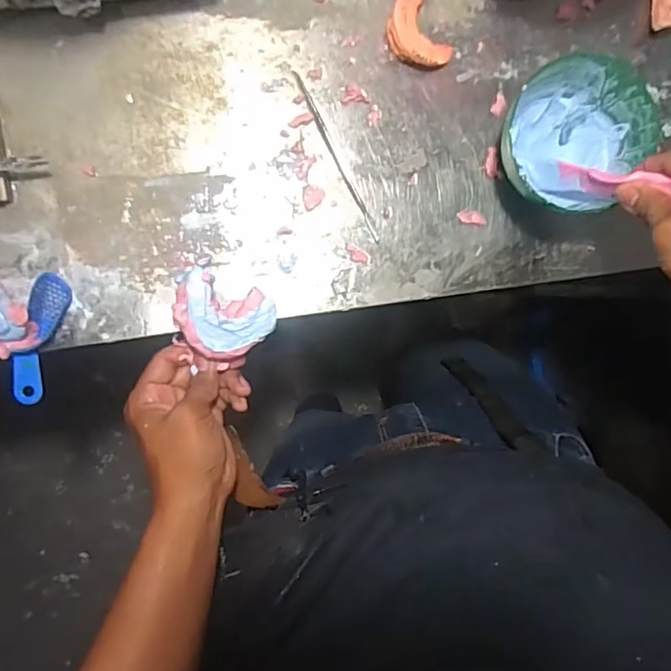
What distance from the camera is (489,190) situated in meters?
0.509

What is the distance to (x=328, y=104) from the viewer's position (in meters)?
0.486

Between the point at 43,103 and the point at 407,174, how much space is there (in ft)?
1.011

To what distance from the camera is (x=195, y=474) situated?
407 mm

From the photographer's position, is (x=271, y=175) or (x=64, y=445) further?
(x=64, y=445)

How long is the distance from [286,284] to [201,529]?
0.693 feet

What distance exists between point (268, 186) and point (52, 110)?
0.183 metres

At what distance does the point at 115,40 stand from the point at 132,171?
0.345 feet

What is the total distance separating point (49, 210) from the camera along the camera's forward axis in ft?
1.508

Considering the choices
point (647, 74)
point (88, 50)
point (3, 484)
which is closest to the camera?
point (88, 50)

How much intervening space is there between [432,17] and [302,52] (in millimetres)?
119

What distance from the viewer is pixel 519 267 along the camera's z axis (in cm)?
51.7

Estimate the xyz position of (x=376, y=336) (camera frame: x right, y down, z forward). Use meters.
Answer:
(0.095, 0.002, 1.295)

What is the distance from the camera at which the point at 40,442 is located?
1.288 metres

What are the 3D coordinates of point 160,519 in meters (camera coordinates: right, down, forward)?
(-0.126, 0.132, 0.402)

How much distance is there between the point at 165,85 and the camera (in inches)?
18.27

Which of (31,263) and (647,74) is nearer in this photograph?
(31,263)

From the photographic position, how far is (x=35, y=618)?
1292mm

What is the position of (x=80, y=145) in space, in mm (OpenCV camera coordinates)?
(-210, -156, 460)

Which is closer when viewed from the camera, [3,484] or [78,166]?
[78,166]

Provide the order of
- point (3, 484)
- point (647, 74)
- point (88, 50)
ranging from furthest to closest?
1. point (3, 484)
2. point (647, 74)
3. point (88, 50)

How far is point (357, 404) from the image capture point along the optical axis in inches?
51.94

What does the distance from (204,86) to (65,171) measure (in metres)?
0.135
